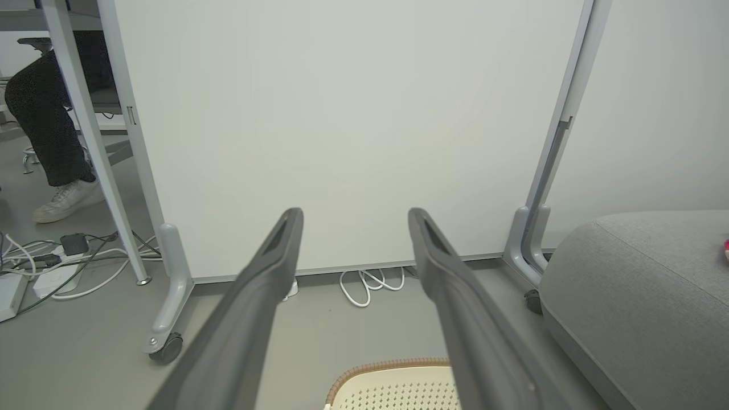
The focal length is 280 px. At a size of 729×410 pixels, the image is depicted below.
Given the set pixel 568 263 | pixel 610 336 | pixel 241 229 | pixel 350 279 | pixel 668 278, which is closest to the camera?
pixel 668 278

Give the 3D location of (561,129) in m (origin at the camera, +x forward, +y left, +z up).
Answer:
(0.731, -0.530, 0.176)

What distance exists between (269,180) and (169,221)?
0.254m

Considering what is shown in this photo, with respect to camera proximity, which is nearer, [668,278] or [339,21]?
[668,278]

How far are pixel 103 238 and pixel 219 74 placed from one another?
34.03 inches

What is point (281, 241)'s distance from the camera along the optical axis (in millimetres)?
92

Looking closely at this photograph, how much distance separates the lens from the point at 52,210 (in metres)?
1.082

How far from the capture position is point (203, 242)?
0.680 meters

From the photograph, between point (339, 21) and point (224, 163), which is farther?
point (224, 163)

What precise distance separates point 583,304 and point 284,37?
77.4cm

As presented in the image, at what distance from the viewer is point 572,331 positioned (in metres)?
0.549

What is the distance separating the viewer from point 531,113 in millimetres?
691

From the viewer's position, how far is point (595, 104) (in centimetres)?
71.3

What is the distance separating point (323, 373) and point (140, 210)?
1126 millimetres

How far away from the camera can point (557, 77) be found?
0.663 meters

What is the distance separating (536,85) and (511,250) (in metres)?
0.482

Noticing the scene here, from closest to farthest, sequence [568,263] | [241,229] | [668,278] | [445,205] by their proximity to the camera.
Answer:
[668,278]
[568,263]
[241,229]
[445,205]

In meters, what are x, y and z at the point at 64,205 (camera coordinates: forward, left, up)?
(1.121, 1.253, -0.043)

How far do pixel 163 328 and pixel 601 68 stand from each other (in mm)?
1193

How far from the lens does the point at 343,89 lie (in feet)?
1.941

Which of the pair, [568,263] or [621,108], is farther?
[621,108]

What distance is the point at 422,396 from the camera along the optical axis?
0.478 metres

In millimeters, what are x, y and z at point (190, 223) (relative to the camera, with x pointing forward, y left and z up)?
(655, 405, -65)
